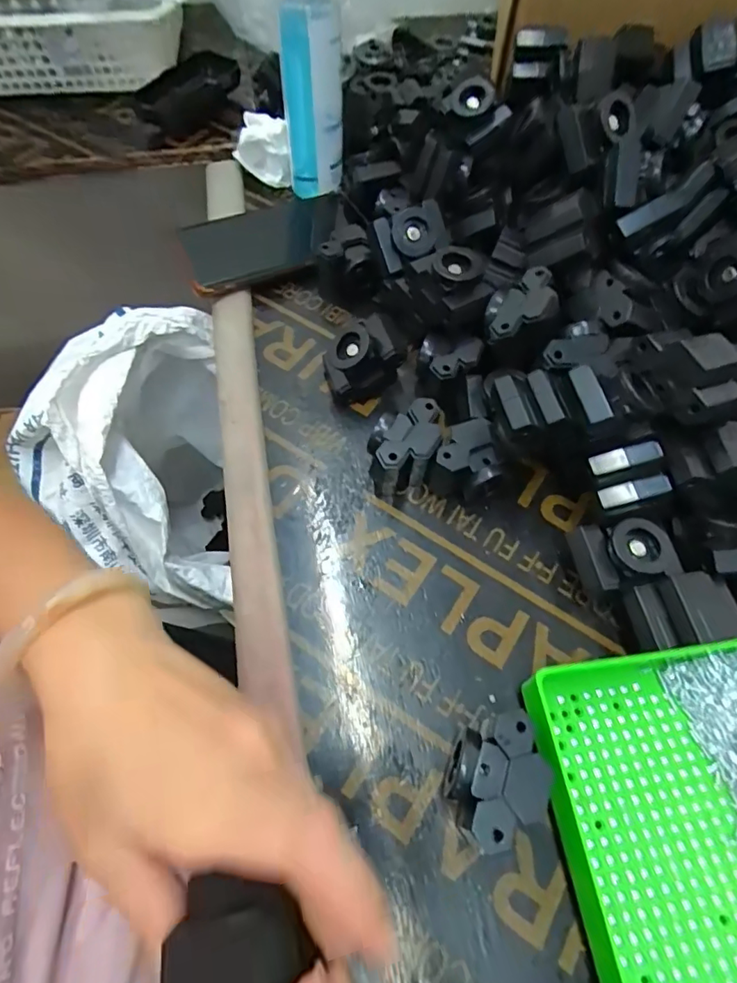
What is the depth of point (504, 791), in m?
0.23
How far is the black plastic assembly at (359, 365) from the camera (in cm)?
36.5
